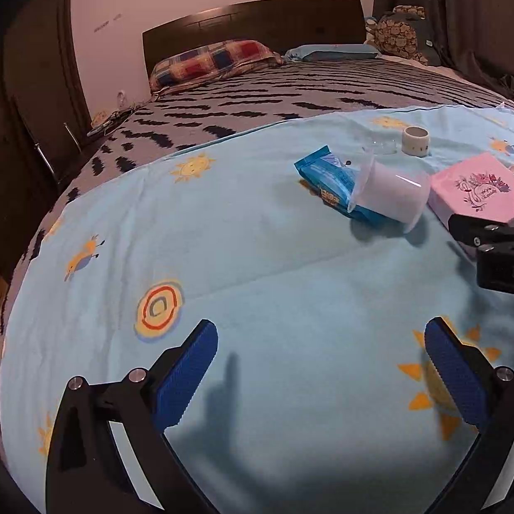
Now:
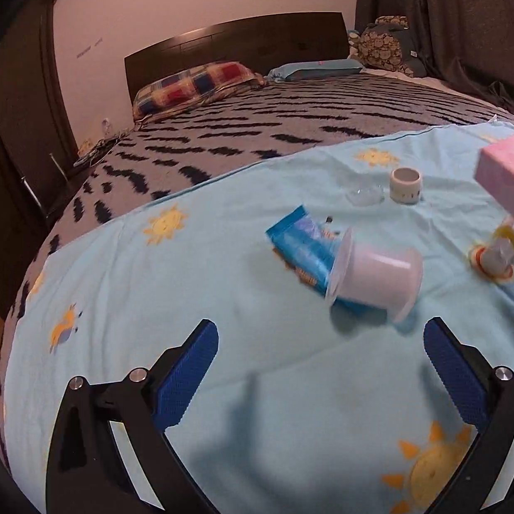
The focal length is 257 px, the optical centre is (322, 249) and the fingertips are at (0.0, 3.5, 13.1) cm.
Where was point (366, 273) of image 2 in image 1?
[384, 183]
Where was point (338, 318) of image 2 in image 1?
[357, 230]
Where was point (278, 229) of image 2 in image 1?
[305, 162]
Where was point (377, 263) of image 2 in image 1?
[394, 178]
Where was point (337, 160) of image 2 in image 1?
[354, 122]
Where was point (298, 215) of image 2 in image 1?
[323, 153]
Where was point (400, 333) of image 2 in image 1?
[411, 244]
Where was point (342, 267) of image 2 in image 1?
[362, 180]
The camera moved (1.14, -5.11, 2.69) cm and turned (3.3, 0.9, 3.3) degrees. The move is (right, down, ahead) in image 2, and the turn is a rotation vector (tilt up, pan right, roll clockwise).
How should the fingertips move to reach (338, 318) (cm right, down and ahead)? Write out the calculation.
In image 1: (357, 230)
Lens distortion: small
With the camera's turn undone = (357, 230) rotated by (-3.3, -0.9, -3.3) degrees = (352, 243)
Disparity in y = 243 - 318 = -75 px
Pixels from centre = 243 - 249 = -6 px
Depth = (focal length * move down - pixels from centre * move ahead) / disparity = (257 * (-5.11) - (-6) * 2.69) / (-75) = (-1313.27 - (-16.14)) / (-75) = -1297.13 / (-75) = 17.3 cm
Right of the camera = (x - centre x) * depth / focal length = (338 - 322) * 17.3 / 257 = 1.1 cm
Down from the camera = (y - centre y) * depth / focal length = (318 - 249) * 17.3 / 257 = 4.6 cm
Offset = (right, down, depth) - fingertips = (1.1, 4.6, 17.3) - (0.0, 3.5, 13.1) = (1.1, 1.1, 4.2) cm
Between the fingers? no
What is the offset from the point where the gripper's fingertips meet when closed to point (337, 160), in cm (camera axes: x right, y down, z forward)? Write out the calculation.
In image 1: (354, 122)
Lens distortion: too large to triangulate
Depth by eye ~ 32.3 cm
Right of the camera ~ 1.9 cm
Down from the camera ~ -11.7 cm
Offset = (right, down, depth) - fingertips = (1.9, -11.7, 32.3) - (0.0, 3.5, 13.1) = (1.9, -15.2, 19.2) cm
Between the fingers? no
